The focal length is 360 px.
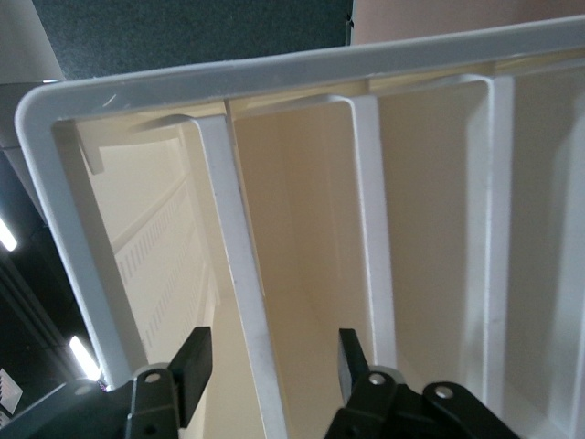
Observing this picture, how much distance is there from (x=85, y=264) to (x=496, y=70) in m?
0.20

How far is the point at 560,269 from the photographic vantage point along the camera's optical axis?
22.7 centimetres

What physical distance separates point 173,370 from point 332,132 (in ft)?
0.47

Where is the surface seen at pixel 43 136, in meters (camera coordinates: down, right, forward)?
(-0.032, -0.094, 0.130)

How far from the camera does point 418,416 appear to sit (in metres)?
0.10

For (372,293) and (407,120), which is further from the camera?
(407,120)

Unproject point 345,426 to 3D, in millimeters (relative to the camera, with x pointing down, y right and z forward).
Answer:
(49, 12, 85)

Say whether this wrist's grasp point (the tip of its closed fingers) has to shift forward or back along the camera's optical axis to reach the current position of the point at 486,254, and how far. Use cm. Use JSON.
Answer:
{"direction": "forward", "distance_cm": 2.8}

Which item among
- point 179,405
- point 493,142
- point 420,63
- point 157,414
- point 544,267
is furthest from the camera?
point 544,267

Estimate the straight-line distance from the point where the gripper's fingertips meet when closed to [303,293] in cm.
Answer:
32.5

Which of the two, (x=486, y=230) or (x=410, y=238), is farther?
(x=410, y=238)

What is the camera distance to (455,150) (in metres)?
0.20

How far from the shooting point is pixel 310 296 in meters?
0.46

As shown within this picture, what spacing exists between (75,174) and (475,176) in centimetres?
19.2

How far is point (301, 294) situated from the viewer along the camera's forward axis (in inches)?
19.17

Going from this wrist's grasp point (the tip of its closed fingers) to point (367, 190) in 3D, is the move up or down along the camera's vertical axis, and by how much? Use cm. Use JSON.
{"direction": "up", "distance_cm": 7.8}

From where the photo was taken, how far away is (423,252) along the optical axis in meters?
0.25

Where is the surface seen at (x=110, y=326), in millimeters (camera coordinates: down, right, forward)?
(46, -82, 156)

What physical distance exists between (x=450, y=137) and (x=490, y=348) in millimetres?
125

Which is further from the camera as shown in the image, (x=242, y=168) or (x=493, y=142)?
(x=242, y=168)

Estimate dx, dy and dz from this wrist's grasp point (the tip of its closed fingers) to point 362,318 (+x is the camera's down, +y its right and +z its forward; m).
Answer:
(-0.006, 0.050, 0.045)

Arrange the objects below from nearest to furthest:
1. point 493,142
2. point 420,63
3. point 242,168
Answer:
point 420,63, point 493,142, point 242,168

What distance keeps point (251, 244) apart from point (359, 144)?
0.220ft

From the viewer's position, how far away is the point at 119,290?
0.16 meters

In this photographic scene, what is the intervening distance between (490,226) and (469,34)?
0.310ft

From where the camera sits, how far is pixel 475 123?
180 mm

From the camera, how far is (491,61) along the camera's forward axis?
158mm
